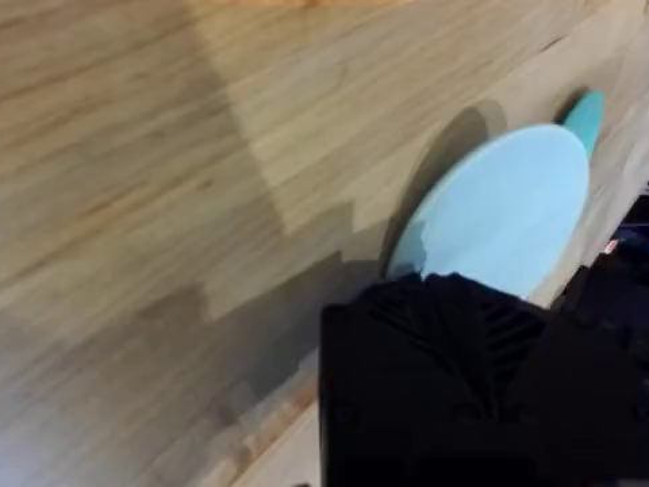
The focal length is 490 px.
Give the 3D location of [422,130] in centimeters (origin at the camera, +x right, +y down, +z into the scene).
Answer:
(3.5, -4.0, 17.8)

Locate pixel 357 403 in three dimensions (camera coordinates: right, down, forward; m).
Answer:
(0.009, 0.042, 0.129)

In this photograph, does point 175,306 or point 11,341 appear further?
point 175,306

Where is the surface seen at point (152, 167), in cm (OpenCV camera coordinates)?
(-3.4, -1.5, 9.7)

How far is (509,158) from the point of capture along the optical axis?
0.619 ft

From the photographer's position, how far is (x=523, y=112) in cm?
25.3

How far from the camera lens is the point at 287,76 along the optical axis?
11.6 centimetres

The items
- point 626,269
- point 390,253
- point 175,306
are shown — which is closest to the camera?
point 175,306

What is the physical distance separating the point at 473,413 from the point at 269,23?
10.6cm

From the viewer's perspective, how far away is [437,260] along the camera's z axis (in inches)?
7.76

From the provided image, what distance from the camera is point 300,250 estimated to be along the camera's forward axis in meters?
0.149

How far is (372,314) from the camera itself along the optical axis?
16.3cm

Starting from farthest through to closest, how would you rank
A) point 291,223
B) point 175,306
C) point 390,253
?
1. point 390,253
2. point 291,223
3. point 175,306

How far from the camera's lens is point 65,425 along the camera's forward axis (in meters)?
0.106

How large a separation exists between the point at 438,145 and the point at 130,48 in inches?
5.07

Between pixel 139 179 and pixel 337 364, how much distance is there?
7.7cm

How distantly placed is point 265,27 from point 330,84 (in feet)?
0.092

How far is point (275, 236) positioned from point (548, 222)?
13.1 cm

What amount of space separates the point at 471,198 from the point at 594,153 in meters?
0.304

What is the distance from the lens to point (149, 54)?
88mm

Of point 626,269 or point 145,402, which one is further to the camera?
point 626,269

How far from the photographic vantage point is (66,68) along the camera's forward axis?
0.255 ft

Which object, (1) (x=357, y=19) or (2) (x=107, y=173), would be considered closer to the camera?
(2) (x=107, y=173)
